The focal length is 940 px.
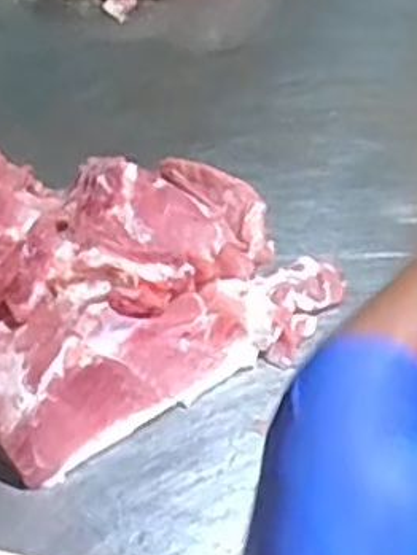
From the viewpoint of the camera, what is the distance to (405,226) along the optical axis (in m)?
1.009

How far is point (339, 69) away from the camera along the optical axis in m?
1.272

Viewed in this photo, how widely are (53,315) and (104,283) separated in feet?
0.176

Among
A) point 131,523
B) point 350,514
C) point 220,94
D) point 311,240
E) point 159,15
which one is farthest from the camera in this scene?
point 159,15

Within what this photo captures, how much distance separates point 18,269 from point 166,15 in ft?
2.406

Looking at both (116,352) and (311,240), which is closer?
(116,352)

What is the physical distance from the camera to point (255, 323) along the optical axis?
0.839 meters

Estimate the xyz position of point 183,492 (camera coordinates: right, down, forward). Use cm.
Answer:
(-2.0, 17.0, 75.3)

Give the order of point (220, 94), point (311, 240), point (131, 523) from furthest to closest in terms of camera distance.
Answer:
point (220, 94)
point (311, 240)
point (131, 523)

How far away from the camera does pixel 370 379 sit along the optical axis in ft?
0.977

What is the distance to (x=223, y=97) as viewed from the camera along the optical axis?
1141 millimetres

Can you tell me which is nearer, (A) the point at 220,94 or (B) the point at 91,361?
(B) the point at 91,361

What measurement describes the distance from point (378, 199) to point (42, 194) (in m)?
0.365

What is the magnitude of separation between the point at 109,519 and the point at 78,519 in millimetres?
23

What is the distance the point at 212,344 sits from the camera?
2.703 ft

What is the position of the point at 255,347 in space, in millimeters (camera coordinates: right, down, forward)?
(42, 62, 838)

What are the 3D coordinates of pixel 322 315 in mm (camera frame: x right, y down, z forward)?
(108, 36, 894)

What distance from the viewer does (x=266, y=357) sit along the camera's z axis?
2.798ft

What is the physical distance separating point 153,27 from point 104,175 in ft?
2.018

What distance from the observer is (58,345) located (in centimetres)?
75.9

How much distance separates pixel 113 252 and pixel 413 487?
0.541 m

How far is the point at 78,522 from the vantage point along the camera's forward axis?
28.71 inches

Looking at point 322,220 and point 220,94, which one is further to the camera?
point 220,94
